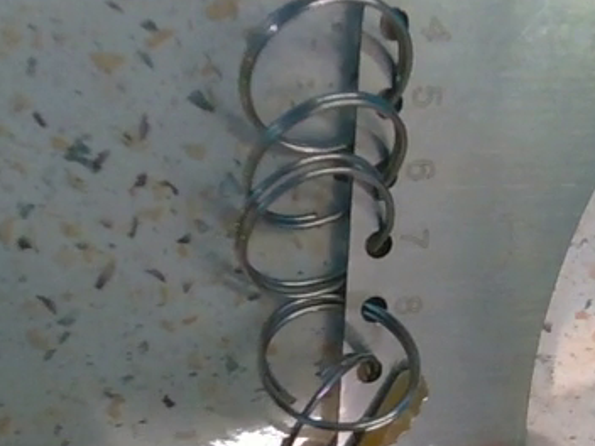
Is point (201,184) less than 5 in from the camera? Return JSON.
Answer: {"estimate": true}
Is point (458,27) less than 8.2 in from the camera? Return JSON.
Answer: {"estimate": true}
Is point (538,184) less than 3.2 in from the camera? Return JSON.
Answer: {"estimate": false}
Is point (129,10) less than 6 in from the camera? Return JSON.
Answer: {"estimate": true}
